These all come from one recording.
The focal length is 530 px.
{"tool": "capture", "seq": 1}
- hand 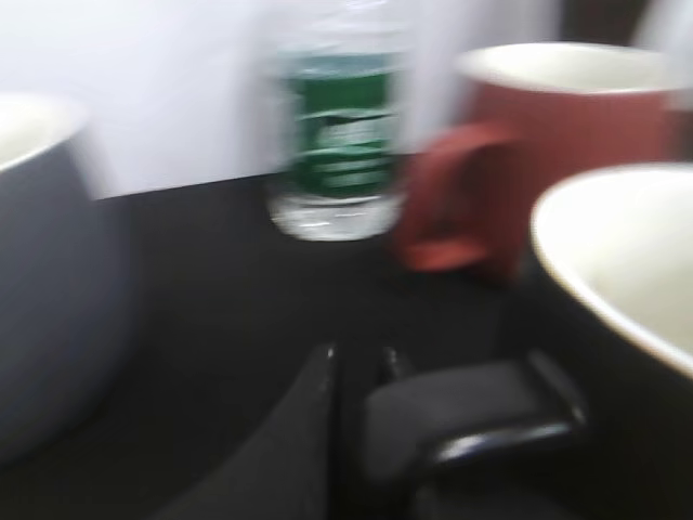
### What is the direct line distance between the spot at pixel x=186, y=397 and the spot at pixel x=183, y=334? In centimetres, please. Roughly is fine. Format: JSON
{"answer_cm": 3}

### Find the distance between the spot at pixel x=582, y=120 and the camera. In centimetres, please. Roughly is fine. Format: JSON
{"answer_cm": 18}

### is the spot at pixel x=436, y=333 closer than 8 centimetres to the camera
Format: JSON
{"answer": false}

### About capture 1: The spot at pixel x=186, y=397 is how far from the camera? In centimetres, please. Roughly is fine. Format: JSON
{"answer_cm": 17}

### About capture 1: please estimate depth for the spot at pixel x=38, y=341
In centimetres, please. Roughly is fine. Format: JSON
{"answer_cm": 14}

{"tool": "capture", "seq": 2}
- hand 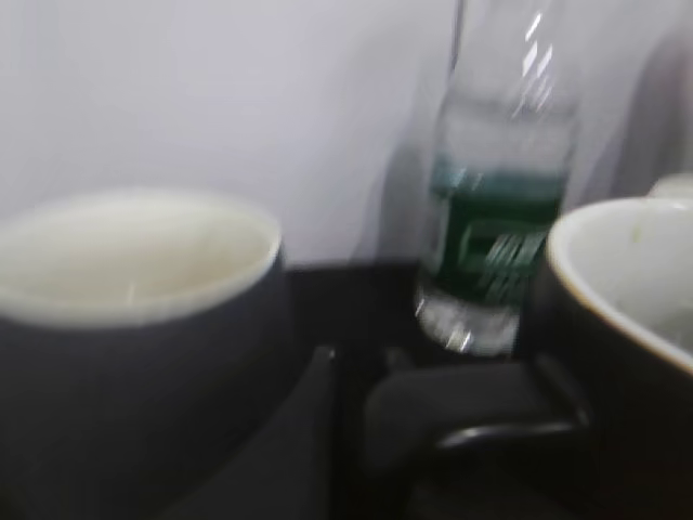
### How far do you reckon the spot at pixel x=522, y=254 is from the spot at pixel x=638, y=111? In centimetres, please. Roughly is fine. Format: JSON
{"answer_cm": 15}

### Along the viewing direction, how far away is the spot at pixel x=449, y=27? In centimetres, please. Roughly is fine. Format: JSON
{"answer_cm": 26}

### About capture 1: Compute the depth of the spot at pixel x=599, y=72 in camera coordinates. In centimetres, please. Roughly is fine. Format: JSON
{"answer_cm": 22}

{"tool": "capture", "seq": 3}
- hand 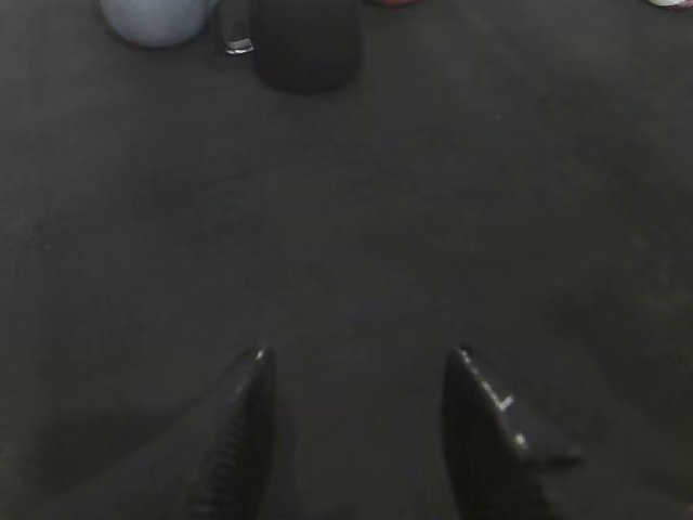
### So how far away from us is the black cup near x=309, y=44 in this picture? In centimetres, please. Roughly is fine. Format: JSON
{"answer_cm": 38}

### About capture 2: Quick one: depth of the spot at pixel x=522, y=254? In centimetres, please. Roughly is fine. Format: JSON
{"answer_cm": 22}

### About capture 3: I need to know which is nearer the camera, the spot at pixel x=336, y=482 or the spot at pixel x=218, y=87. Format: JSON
{"answer": "spot at pixel x=336, y=482"}

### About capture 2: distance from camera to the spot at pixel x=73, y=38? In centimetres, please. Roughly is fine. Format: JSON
{"answer_cm": 23}

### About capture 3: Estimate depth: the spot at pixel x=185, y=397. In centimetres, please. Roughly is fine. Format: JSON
{"answer_cm": 27}

